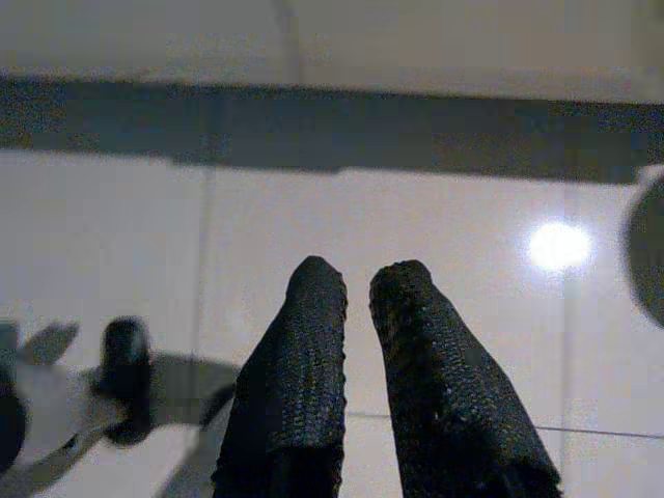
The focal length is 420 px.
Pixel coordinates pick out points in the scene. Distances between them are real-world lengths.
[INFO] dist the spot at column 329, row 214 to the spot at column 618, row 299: 18.4 inches
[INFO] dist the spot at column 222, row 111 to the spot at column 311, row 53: 8.7 inches
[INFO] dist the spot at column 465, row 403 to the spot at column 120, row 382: 27.1 inches
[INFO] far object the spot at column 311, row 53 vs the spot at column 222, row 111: The spot at column 222, row 111
